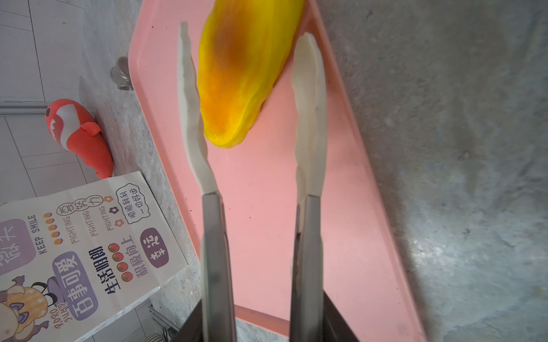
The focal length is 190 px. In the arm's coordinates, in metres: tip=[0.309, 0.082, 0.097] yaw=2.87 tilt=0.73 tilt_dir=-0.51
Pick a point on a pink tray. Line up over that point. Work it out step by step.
Pink tray: pixel (366, 285)
Where the gripper would land: (327, 228)
Gap right in the image ≈ 0.032 m
Gap up in the image ≈ -0.034 m
Image right, in the arm's axes = (cos(yaw), sin(yaw)) = (cos(2.87), sin(2.87)) = (-0.963, 0.268)
Image up, in the arm's axes = (-sin(yaw), cos(yaw)) = (-0.268, -0.963)
Move = gap right × image right + gap up × image up = 0.032 × (-0.963, 0.268) + (-0.034) × (-0.268, -0.963) = (-0.022, 0.041) m
Target = tip + move = (0.309, 0.082) + (-0.022, 0.041) = (0.287, 0.123) m
Distance to move = √((-0.022)² + 0.041²) = 0.047 m
Lined up already (within 0.02 m)? 0.047 ≥ 0.02, so no
